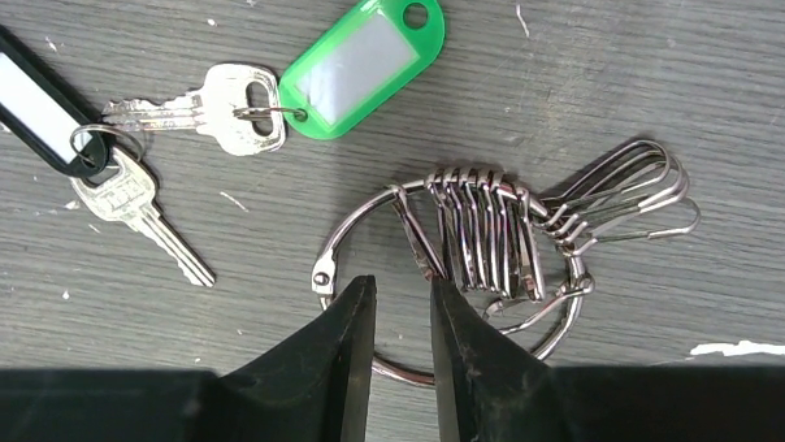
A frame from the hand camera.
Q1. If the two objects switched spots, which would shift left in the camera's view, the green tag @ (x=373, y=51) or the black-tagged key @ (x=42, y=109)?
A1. the green tag

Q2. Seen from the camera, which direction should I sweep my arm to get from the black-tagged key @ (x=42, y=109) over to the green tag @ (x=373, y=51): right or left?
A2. right

